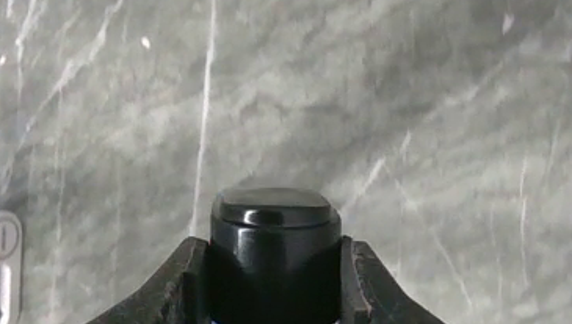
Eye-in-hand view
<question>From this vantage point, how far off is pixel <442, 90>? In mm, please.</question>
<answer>272 millimetres</answer>
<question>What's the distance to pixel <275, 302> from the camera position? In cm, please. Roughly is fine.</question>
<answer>13 centimetres</answer>
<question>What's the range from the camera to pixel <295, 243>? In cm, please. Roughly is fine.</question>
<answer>13 centimetres</answer>
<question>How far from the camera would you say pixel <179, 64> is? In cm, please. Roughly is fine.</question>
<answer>31 centimetres</answer>
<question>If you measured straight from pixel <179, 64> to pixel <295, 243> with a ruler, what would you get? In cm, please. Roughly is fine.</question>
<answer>20 centimetres</answer>
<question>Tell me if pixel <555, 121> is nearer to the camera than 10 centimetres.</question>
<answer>no</answer>
